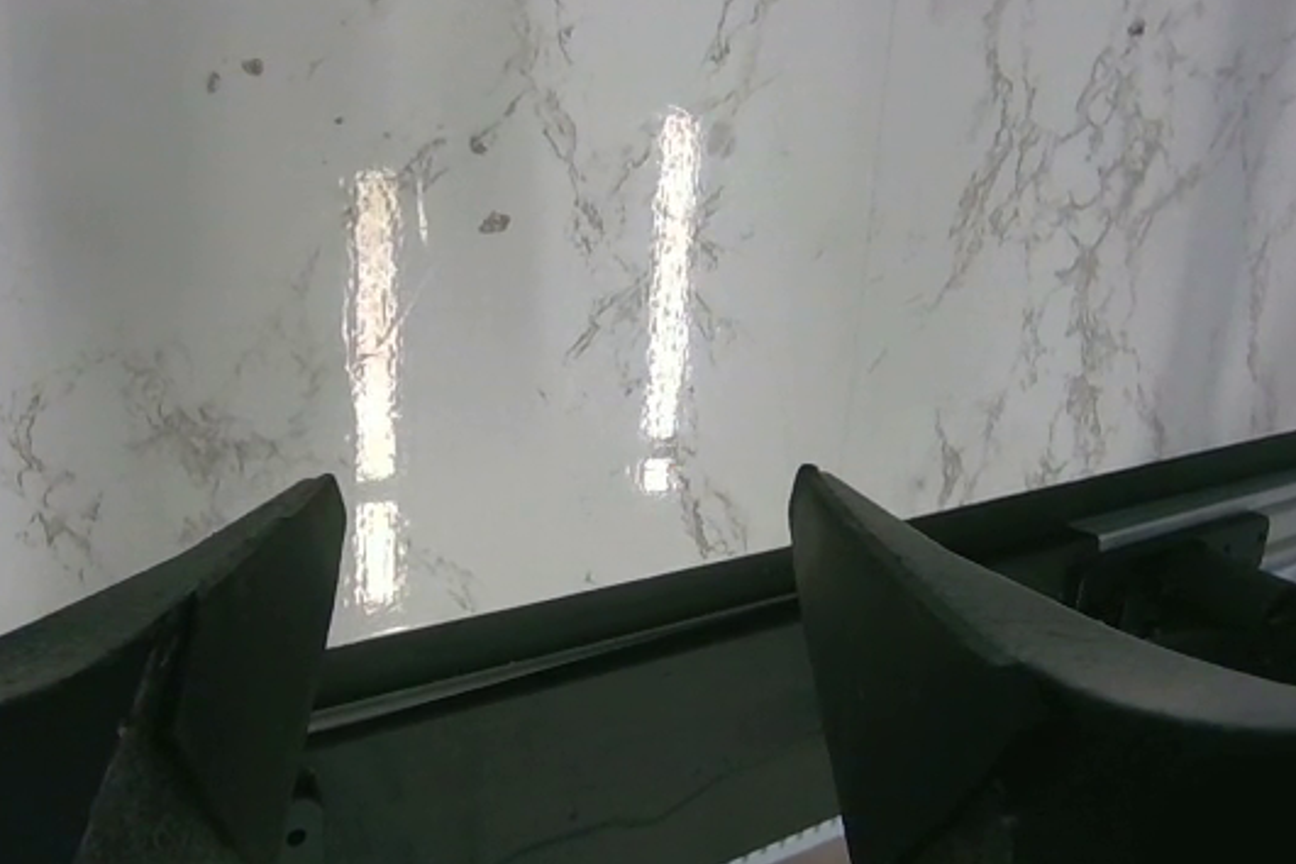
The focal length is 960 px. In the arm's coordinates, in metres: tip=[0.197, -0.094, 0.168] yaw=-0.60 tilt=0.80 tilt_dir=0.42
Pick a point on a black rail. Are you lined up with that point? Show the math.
Black rail: at (755, 706)
Spot straight below the gripper: (311, 331)
Offset right in the image: about 0.184 m
Offset up in the image: about -0.187 m
Image right, in the arm's axes = (cos(yaw), sin(yaw)) = (cos(-0.60), sin(-0.60)) = (0.825, -0.565)
Image up, in the arm's axes = (-sin(yaw), cos(yaw)) = (0.565, 0.825)
Move = offset right * image right + offset up * image up = 0.184 * (0.825, -0.565) + (-0.187) * (0.565, 0.825) = (0.046, -0.258) m
Target = tip + move = (0.197, -0.094) + (0.046, -0.258) = (0.243, -0.352) m
Length of the move = sqrt(0.046^2 + (-0.258)^2) = 0.262 m
Lined up (within 0.02 m)? 0.262 >= 0.02, so no
